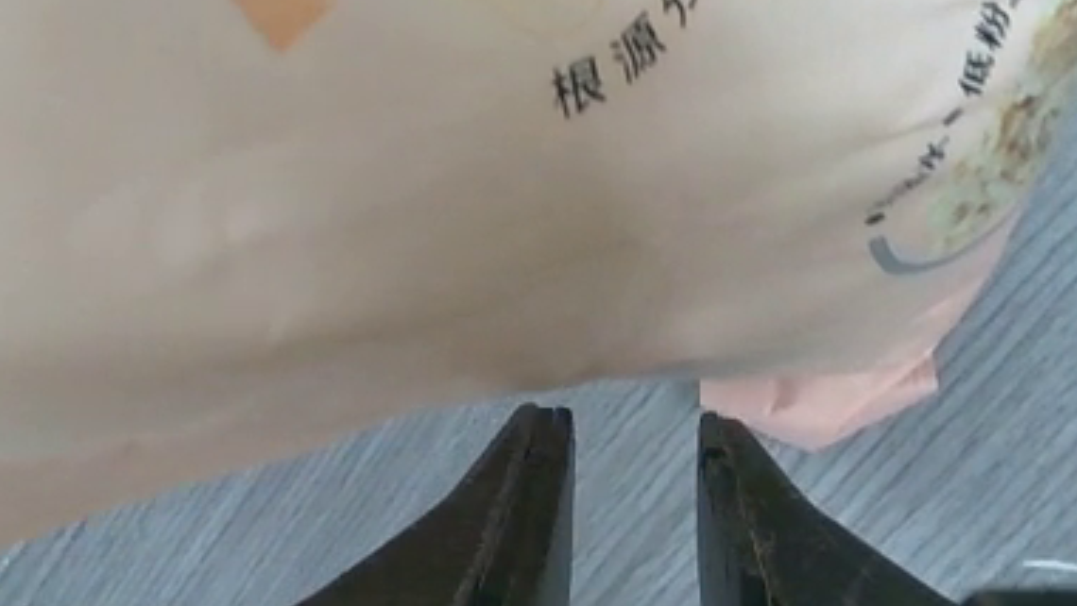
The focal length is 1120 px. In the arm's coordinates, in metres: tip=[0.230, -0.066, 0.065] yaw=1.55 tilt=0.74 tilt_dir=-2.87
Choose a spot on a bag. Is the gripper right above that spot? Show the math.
Bag: pixel (304, 26)
Spot straight below the gripper: (711, 354)
Gap right in the picture ≈ 0.001 m
Gap up in the picture ≈ 0.049 m
Picture right, in the arm's axes = (cos(yaw), sin(yaw)) = (cos(1.55), sin(1.55)) = (0.021, 1.000)
Picture up, in the arm's axes = (-sin(yaw), cos(yaw)) = (-1.000, 0.021)
Move = gap right × picture right + gap up × picture up = 0.001 × (0.021, 1.000) + 0.049 × (-1.000, 0.021) = (-0.049, 0.002) m
New position = tip + move = (0.230, -0.066) + (-0.049, 0.002) = (0.181, -0.064) m
Length of the move = √((-0.049)² + 0.002²) = 0.049 m
Lined up (within 0.02 m)? 0.049 ≥ 0.02, so no
